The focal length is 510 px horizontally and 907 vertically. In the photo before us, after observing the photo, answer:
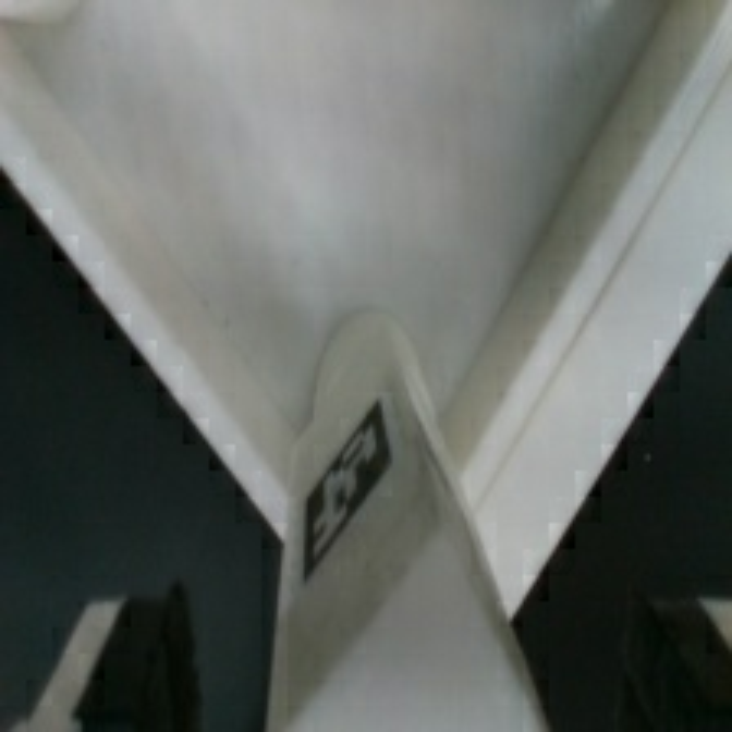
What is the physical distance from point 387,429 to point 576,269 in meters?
0.062

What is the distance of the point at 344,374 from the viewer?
135mm

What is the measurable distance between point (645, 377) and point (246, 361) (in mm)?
110

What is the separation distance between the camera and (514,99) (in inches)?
5.79

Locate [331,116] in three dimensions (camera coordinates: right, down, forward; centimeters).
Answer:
(-1.1, -3.8, 14.4)

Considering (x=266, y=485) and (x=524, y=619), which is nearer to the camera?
(x=266, y=485)

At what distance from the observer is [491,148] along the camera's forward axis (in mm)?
149

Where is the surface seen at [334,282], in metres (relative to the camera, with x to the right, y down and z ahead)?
(-0.011, -0.013, 0.151)

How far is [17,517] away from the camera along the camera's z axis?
6.13 inches

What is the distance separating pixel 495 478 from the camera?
0.452 feet

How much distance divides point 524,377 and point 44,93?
0.132 metres

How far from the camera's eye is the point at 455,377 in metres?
0.159

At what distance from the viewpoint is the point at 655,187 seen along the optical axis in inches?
5.04

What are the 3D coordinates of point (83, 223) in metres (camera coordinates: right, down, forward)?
(-0.065, -0.017, 0.117)

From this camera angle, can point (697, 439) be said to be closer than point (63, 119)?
No

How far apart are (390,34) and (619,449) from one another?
10.4 cm

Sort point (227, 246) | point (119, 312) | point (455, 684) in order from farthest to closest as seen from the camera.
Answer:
point (227, 246)
point (119, 312)
point (455, 684)

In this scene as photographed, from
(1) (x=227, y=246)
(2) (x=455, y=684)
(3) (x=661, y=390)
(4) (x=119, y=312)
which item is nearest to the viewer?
(2) (x=455, y=684)

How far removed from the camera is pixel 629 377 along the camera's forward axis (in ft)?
0.445

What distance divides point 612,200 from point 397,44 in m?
0.061

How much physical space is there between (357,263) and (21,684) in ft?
0.432

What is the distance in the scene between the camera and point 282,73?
0.141 m

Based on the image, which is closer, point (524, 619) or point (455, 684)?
point (455, 684)
